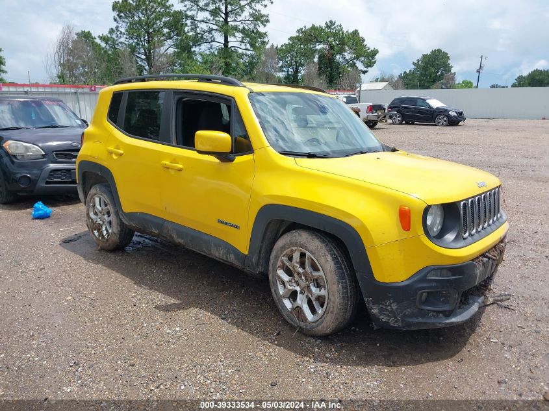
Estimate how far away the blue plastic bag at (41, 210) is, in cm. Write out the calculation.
Edges: (32, 210), (52, 210)
Physical size ≈ 30.9 cm
Size in pixels = 52 - 32 = 20 px
Focal length ≈ 460 px
Depth = focal length × physical size / size in pixels = 460 × 30.9 / 20 = 710.7 cm
